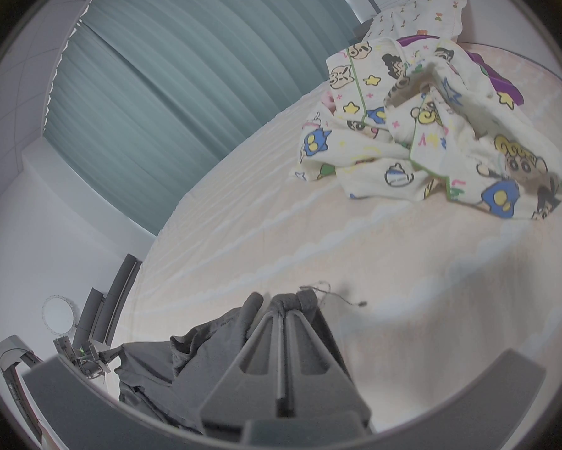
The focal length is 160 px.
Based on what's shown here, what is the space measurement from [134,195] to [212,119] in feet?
4.839

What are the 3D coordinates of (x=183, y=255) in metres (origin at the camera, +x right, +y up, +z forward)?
(-0.266, -0.084, 0.399)

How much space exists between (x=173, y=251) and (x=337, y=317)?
55.6cm

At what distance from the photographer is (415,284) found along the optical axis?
0.089 m

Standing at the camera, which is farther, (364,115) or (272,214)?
(272,214)

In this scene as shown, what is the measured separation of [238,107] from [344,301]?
1514 mm

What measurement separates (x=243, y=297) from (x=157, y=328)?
290 mm

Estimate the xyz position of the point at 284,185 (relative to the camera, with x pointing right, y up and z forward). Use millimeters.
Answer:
(6, 68, 277)

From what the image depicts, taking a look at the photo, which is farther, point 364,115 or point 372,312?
point 364,115

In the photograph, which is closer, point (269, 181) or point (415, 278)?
point (415, 278)

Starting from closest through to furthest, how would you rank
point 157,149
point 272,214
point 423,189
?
point 423,189 → point 272,214 → point 157,149

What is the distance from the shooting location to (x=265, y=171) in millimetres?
375

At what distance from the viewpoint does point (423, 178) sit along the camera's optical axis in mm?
106

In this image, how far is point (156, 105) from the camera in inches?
40.99

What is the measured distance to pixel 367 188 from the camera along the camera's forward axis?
0.481ft

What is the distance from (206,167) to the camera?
4.929 feet

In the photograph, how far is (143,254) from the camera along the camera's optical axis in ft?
6.120

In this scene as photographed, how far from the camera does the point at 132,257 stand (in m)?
1.708

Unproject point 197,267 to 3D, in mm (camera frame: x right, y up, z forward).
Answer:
(-171, -87, 303)

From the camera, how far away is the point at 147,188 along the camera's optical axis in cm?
162.7

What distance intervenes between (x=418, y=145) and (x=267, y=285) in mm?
198

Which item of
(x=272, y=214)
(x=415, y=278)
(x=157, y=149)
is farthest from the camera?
(x=157, y=149)

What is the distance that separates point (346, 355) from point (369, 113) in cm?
25.2
